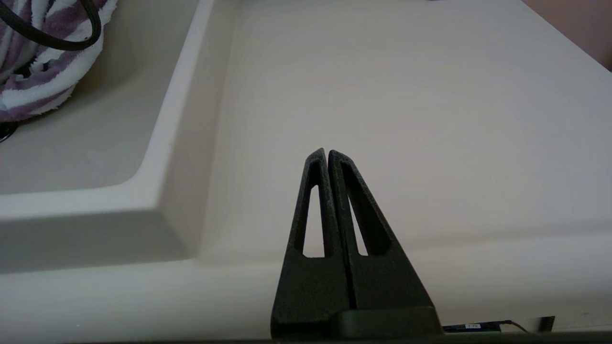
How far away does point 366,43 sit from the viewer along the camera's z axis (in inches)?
13.16

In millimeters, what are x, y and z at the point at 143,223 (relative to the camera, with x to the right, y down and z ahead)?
(-89, 27, 165)

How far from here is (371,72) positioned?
0.302m

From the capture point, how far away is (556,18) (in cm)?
52.7

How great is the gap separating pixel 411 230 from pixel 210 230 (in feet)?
0.432

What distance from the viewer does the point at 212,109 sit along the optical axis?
0.835 feet

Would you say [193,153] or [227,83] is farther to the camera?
[227,83]

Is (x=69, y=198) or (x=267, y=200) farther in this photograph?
(x=267, y=200)

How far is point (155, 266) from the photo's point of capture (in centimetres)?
18.9

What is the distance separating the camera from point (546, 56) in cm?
31.1

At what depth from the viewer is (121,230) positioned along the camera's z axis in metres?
0.168

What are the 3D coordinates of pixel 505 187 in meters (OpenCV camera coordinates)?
(0.138, 0.010, 0.215)

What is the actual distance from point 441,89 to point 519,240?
153 mm

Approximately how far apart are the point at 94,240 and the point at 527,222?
0.864 ft

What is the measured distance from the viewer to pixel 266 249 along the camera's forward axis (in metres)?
0.194

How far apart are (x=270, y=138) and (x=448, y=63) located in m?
0.198

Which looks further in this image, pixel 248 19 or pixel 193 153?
pixel 248 19

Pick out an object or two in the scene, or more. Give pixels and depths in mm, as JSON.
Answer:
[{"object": "smooth cream-beige counter", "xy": [406, 95], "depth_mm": 279}]
